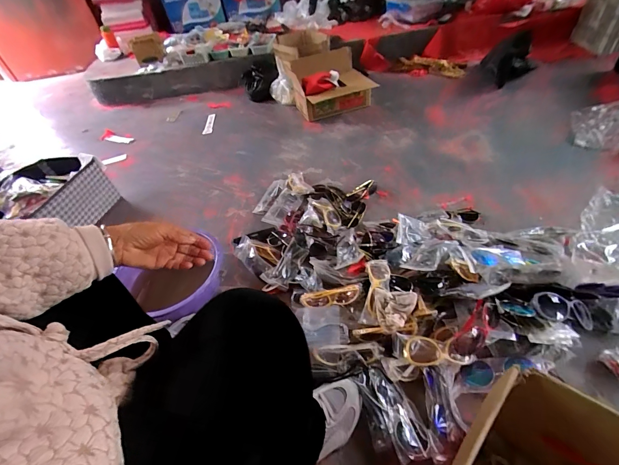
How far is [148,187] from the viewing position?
1.37m

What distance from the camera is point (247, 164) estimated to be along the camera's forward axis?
1.38 metres

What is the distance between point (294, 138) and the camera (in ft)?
4.85

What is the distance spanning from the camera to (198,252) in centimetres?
49.5

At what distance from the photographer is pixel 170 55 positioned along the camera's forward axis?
76.29 inches

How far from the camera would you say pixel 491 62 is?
2.11 metres

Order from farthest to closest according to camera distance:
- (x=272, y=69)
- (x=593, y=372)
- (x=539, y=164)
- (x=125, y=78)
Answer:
(x=125, y=78) > (x=272, y=69) > (x=539, y=164) > (x=593, y=372)

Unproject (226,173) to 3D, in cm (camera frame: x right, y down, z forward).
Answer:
(-36.0, -25.6, 133.5)

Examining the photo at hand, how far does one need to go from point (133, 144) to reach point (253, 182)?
2.767 ft

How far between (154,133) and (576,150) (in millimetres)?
2028

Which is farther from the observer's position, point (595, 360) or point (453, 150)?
point (453, 150)

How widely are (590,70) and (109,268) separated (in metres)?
2.80

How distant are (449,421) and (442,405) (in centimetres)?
3.8

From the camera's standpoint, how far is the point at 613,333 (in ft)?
2.23

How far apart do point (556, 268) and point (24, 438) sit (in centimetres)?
85.6

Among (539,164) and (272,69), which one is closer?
(539,164)

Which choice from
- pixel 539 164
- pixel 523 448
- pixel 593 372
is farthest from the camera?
pixel 539 164

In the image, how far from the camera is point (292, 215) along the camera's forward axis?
1.05 m

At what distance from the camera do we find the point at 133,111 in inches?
77.59

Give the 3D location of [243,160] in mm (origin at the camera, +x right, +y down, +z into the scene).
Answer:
(-303, -330, 1405)

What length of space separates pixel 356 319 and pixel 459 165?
859 millimetres

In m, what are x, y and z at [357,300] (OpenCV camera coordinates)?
(0.114, 0.160, 0.730)
